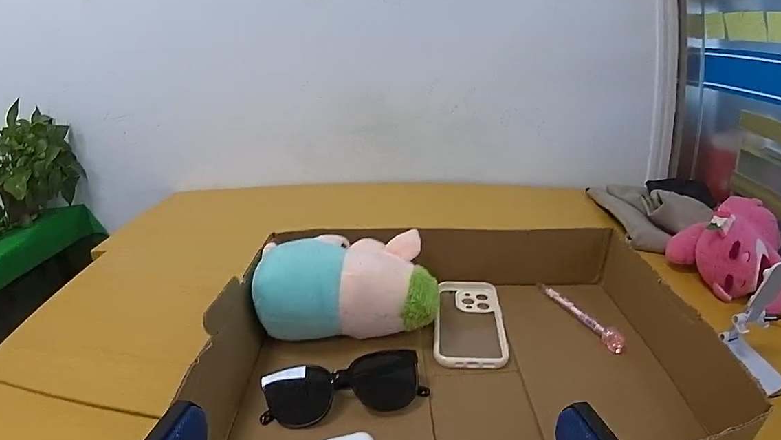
If you set aside whichever of the leafy plant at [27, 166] and the plush toy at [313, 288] is farther from the camera, is the leafy plant what remains?
No

After a horizontal mirror of the image, is the plush toy found to the right or left of the leafy plant?
Left

To shift a zoomed-in viewing window from the leafy plant over to the green fuzzy tuft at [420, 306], would the window move left or right?
Right

